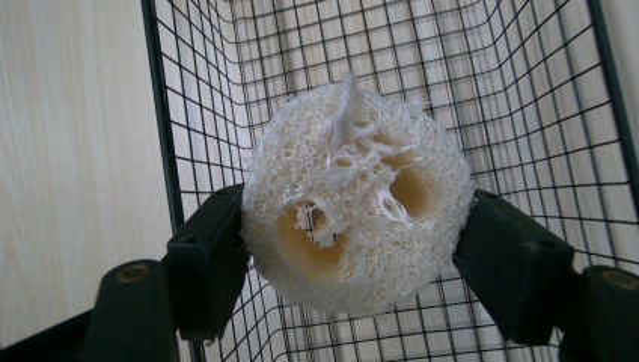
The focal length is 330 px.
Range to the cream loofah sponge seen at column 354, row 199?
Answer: 7.8 cm
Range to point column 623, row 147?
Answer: 10.0 cm
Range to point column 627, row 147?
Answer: 9.9 cm
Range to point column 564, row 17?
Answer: 17.4 cm
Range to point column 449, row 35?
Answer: 18.1 cm
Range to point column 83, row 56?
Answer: 21.4 cm
